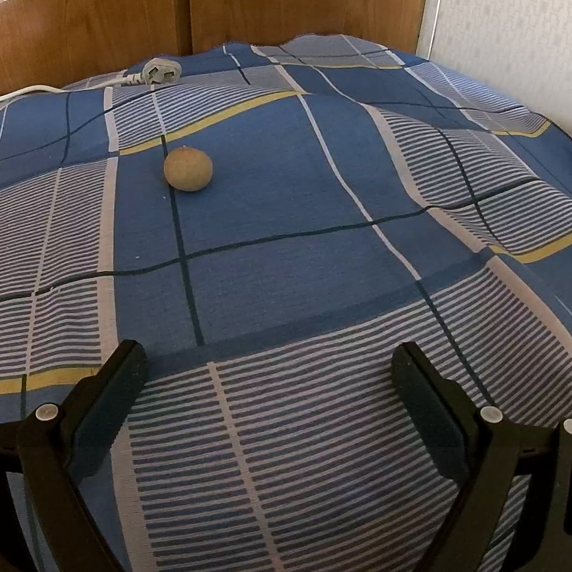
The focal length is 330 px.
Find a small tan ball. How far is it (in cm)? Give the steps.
Pixel: (187, 169)
Endpoints: (182, 190), (193, 148)
Span in the image = √((193 − 182)² + (190 − 148)²) = 43 px
Physical span ≈ 2.3 cm
Depth = focal length × physical span ÷ span in the image = 330 × 2.3 ÷ 43 = 17.7 cm
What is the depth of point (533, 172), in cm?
22.1
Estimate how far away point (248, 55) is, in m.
0.35
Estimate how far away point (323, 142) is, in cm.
19.6
